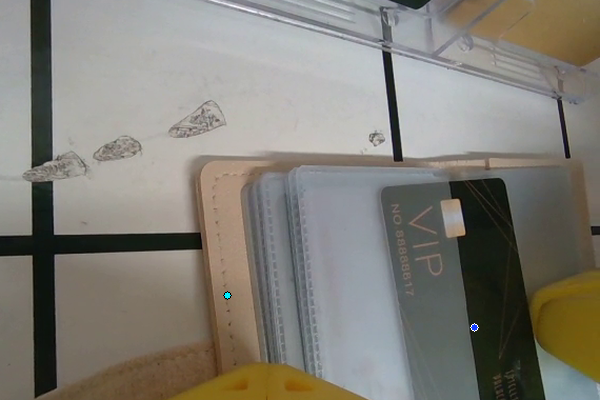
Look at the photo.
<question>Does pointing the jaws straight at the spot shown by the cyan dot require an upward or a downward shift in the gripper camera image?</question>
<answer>up</answer>
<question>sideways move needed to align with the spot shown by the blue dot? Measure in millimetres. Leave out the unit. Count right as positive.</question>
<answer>61</answer>
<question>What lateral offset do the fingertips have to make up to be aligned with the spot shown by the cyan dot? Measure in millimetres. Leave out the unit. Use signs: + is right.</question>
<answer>-9</answer>
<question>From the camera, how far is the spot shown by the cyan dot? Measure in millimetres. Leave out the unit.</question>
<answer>96</answer>
